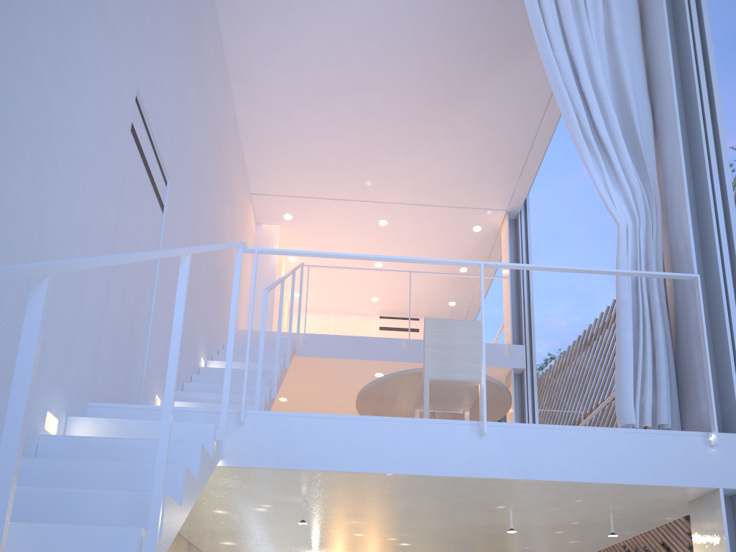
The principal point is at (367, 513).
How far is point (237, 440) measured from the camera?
1.60 metres

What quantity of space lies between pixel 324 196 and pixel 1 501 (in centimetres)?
402

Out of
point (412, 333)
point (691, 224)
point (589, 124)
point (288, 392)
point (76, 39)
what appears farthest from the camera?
point (412, 333)

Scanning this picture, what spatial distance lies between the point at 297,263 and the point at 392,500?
3.42 m

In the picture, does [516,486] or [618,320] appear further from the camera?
[618,320]

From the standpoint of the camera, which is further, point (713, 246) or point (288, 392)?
point (288, 392)

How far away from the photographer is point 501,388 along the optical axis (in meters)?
2.17

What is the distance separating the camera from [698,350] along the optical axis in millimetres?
1763

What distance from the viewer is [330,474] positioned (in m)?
1.63

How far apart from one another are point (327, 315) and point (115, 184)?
3.68m

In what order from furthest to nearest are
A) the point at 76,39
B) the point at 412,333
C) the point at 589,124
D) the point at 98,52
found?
the point at 412,333 > the point at 589,124 > the point at 98,52 > the point at 76,39

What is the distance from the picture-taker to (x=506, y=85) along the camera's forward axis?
124 inches

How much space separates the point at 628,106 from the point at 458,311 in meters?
3.16

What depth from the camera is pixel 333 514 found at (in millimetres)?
2076

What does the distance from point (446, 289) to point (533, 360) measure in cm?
149

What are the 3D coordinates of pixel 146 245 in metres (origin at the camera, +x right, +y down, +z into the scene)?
(-0.76, -0.92, 2.02)

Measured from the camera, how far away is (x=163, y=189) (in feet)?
7.12

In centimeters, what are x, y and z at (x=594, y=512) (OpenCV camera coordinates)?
(74, -1, 194)

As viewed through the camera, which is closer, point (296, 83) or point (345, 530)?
point (345, 530)

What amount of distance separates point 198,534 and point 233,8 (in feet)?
8.26

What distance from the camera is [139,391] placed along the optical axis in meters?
2.01

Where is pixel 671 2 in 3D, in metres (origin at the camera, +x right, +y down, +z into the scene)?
(1.11, -1.86, 2.15)

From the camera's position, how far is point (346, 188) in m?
3.89
